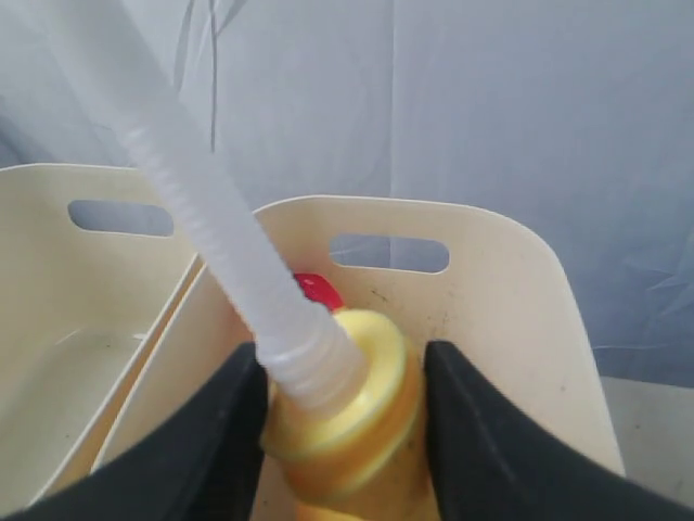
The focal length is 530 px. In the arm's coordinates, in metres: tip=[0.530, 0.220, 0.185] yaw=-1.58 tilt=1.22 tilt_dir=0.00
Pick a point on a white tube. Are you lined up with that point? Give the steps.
White tube: at (307, 353)
Where the gripper would land if lowered vertically: (343, 380)
Gap right in the picture ≈ -0.007 m
Gap up in the picture ≈ -0.008 m, after correcting for the viewing angle (in raw pixels, the point is above the landing spot)
Picture right, in the arm's axes = (cos(yaw), sin(yaw)) = (cos(-1.58), sin(-1.58)) = (-0.009, -1.000)
Picture up, in the arm's axes = (-sin(yaw), cos(yaw)) = (1.000, -0.009)
Move = gap right · picture right + gap up · picture up = -0.007 · (-0.009, -1.000) + (-0.008) · (1.000, -0.009) = (-0.008, 0.007) m
Goal = tip + move = (0.530, 0.220) + (-0.008, 0.007) = (0.522, 0.227) m
Distance to move = √((-0.008)² + 0.007²) = 0.011 m
Lined up (within 0.02 m)? 0.011 < 0.02, so yes
